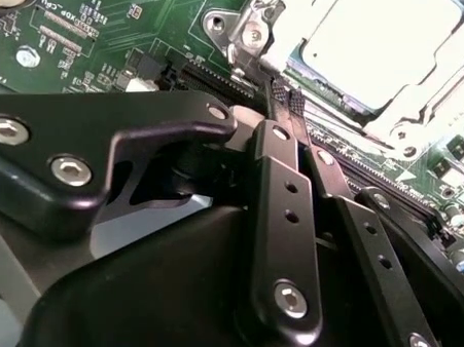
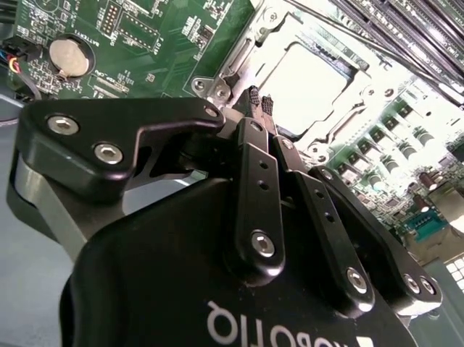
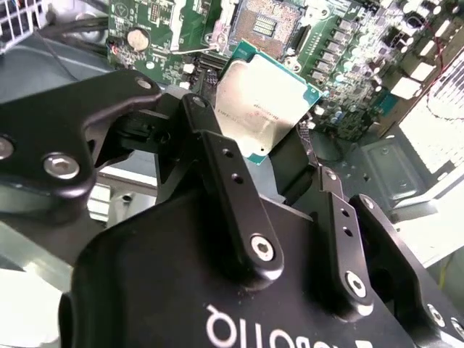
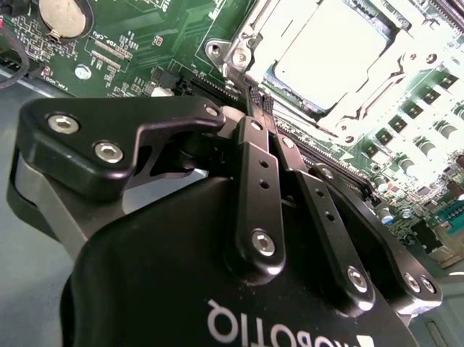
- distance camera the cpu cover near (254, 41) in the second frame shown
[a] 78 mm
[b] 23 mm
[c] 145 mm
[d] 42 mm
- c
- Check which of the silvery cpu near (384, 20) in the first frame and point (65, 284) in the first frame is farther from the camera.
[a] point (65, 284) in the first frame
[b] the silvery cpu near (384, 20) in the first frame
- b
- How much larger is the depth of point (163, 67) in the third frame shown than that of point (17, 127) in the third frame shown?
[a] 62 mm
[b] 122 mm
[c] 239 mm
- c
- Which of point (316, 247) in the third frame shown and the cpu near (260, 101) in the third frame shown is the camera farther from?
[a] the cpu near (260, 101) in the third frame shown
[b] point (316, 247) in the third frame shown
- a
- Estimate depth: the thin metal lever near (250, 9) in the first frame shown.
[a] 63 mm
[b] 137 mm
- b
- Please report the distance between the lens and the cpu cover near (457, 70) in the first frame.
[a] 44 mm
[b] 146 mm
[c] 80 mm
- b
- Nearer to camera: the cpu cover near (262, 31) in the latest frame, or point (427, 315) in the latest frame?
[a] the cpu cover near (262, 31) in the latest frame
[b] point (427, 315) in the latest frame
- a
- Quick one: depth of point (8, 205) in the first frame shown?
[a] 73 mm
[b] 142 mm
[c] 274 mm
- a
